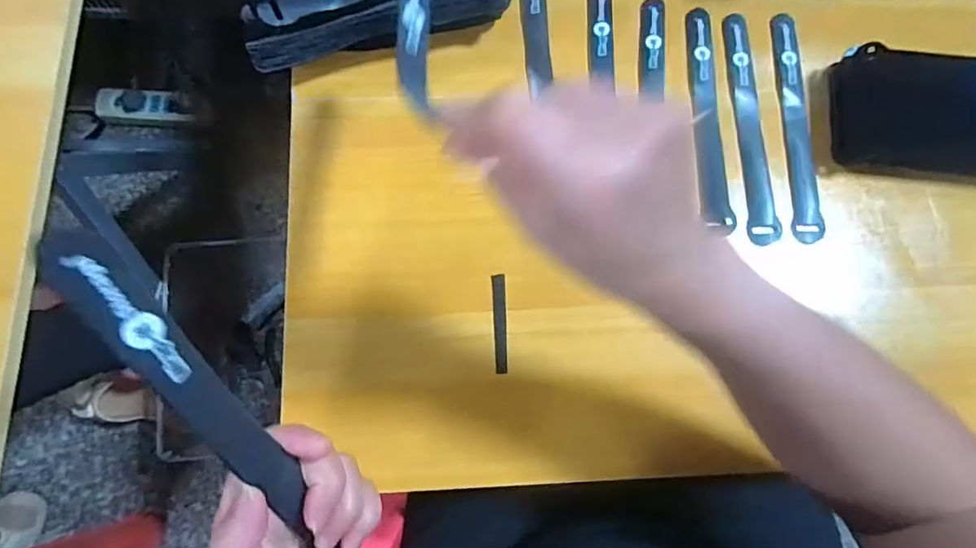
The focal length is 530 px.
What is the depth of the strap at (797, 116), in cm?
45.5
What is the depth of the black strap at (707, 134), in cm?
43.9
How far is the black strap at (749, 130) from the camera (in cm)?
44.6
